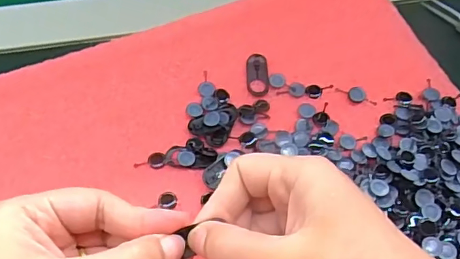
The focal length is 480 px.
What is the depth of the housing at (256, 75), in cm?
32.6
